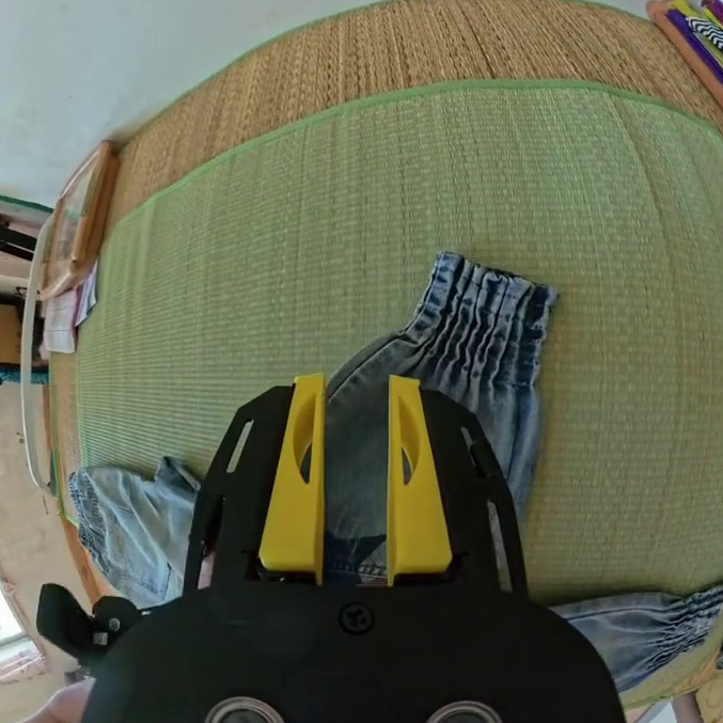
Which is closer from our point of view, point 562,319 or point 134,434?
point 562,319

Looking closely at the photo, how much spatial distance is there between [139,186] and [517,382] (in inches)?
23.27

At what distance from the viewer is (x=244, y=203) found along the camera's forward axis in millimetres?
270

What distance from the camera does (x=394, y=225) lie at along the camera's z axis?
0.704 ft

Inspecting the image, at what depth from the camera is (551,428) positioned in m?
0.17

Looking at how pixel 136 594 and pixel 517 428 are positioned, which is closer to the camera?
pixel 517 428

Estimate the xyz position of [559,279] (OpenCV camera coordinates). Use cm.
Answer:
(13.2, -5.7, 17.3)

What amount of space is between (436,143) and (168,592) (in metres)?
0.59

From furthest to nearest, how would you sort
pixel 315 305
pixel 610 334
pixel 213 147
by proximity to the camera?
pixel 213 147 → pixel 315 305 → pixel 610 334

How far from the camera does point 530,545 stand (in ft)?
0.54

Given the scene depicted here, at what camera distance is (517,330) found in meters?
0.17

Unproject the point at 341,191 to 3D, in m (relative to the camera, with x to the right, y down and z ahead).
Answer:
(-0.017, -0.144, 0.233)

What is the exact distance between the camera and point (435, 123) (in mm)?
209

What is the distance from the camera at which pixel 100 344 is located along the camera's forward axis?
1.229 feet

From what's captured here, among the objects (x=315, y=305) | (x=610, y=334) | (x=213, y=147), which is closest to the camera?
(x=610, y=334)

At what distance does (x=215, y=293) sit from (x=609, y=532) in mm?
390

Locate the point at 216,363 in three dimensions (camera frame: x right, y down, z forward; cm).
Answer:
(-13.9, 0.0, 26.8)

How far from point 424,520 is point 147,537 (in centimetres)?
42.6

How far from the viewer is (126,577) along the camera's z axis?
30.8 centimetres

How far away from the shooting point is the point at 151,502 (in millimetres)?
274

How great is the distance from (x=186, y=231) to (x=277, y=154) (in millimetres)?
138

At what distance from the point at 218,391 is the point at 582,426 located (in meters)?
0.30

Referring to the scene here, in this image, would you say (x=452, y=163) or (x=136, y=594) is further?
(x=136, y=594)
